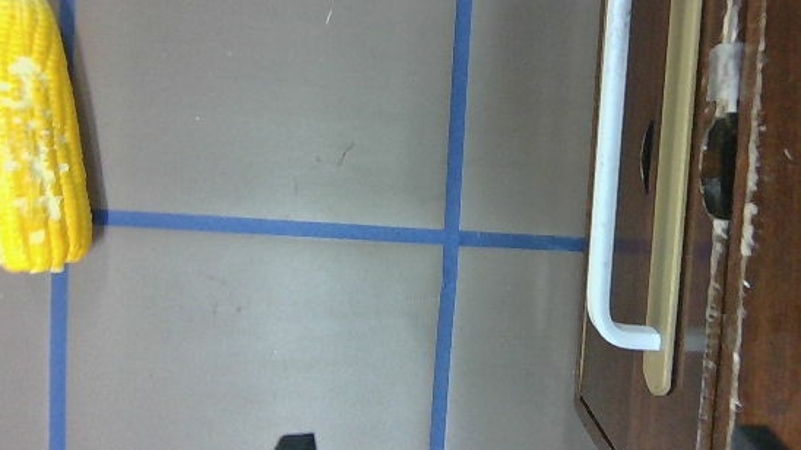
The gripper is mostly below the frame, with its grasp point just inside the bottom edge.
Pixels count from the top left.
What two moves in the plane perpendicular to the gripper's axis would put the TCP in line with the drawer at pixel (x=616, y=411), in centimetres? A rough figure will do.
It's 7 centimetres right and 8 centimetres down.
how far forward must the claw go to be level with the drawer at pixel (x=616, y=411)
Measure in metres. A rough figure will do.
I'd say 0.20 metres.
